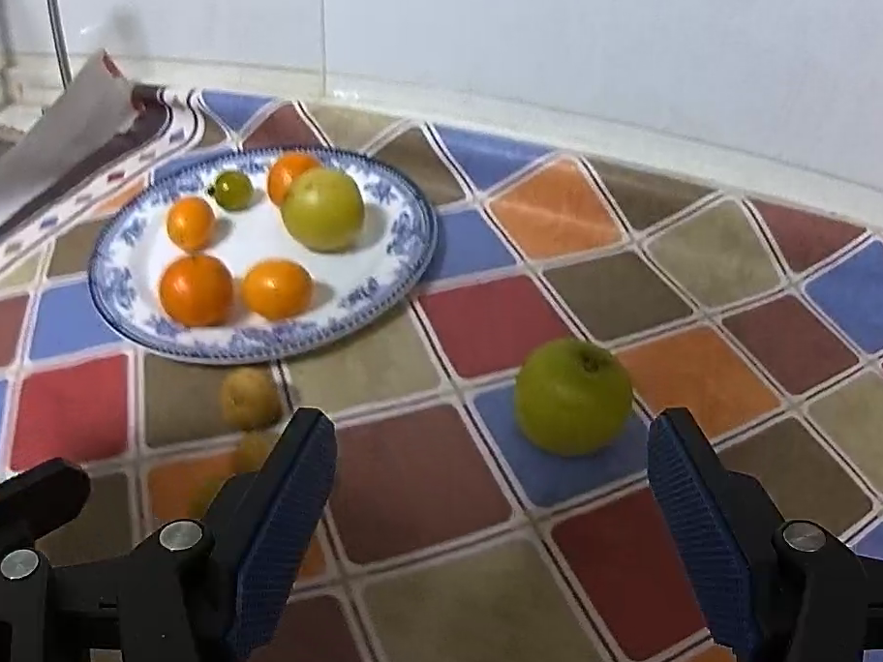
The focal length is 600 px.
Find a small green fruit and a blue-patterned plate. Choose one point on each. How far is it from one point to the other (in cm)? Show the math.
Small green fruit: at (571, 386), depth ~ 22.7 cm
Blue-patterned plate: at (362, 282), depth ~ 31.9 cm
Offset in the image plane ~ 10.7 cm
Depth offset = 31.9 - 22.7 = 9.2 cm
Straight-line distance = sqrt(offset in the image plane**2 + depth offset**2) = sqrt(10.7**2 + 9.2**2) = 14.1 cm
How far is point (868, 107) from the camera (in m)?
0.326
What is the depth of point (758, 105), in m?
0.353
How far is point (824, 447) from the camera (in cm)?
25.0
